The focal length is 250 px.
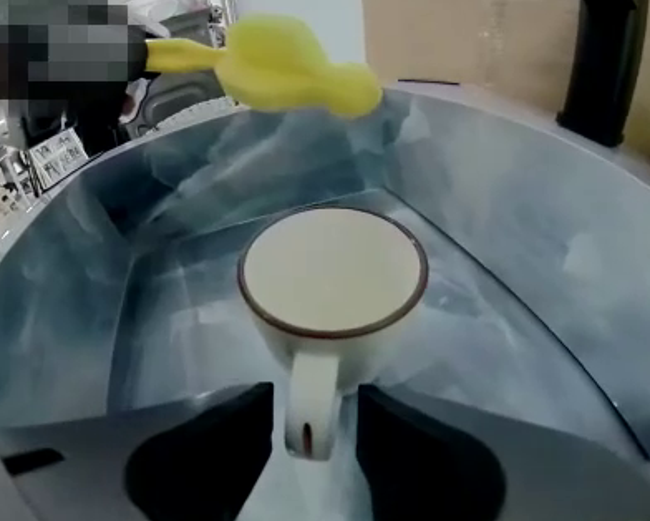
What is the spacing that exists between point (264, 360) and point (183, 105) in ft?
3.935

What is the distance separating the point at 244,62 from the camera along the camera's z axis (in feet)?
0.229

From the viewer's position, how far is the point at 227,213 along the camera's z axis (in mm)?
285

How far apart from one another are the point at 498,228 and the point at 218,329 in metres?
0.248

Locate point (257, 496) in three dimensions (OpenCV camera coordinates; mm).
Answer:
(-36, 130, 104)

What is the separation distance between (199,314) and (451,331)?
20.8 centimetres

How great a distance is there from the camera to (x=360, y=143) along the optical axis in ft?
0.966

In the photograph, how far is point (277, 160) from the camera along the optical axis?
269 mm

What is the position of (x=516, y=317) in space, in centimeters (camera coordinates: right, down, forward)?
(15.9, 4.7, 17.6)

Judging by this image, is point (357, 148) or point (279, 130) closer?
point (279, 130)

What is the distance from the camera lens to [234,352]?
17.3 cm

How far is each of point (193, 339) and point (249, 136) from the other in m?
0.204

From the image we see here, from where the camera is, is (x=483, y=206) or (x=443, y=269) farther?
(x=443, y=269)

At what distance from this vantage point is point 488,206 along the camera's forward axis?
191 mm

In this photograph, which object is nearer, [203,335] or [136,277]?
[203,335]

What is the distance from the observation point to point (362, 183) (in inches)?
13.14

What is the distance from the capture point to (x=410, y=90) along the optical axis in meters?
0.234
